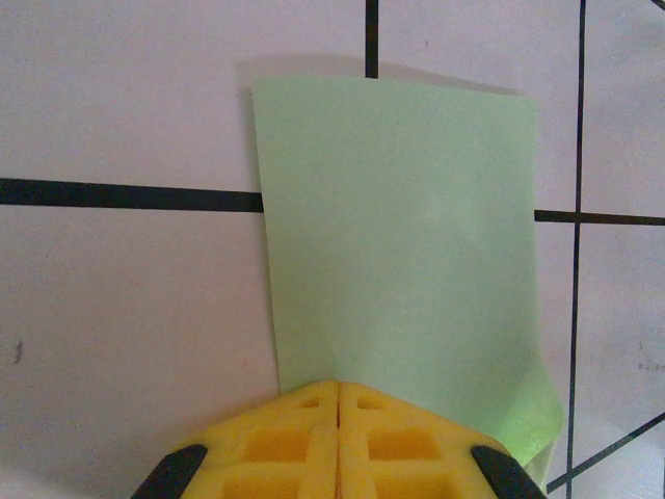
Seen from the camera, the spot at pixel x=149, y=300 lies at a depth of 7.3 centimetres.
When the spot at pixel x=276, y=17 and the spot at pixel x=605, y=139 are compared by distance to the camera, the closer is the spot at pixel x=276, y=17.
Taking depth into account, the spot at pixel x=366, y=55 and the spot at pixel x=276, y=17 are 2.3 centimetres apart.
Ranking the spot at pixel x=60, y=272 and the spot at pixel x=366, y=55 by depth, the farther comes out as the spot at pixel x=366, y=55.
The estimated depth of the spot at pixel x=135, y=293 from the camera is 7.1 centimetres.
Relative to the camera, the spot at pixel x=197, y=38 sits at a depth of 7.5 centimetres.
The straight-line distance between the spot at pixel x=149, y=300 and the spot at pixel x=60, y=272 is 1.4 centimetres.
